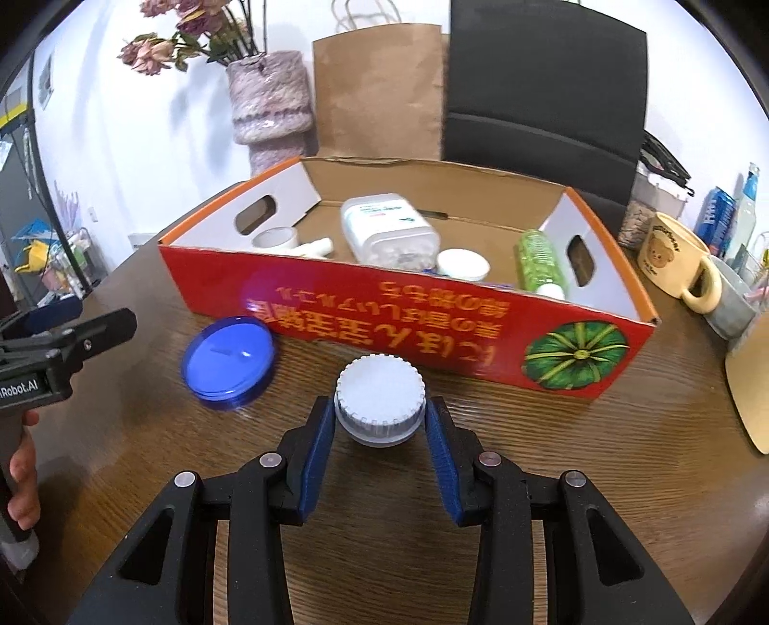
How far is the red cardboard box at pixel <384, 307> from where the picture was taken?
Approximately 14cm.
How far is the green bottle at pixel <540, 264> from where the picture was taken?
Approximately 20cm.
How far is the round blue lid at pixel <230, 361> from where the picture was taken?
Approximately 16cm.
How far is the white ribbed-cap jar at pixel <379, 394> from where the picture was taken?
Approximately 11cm.
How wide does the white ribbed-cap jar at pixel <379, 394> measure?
4cm, roughly.
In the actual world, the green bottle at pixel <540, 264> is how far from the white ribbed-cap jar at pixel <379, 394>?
I get 17cm.
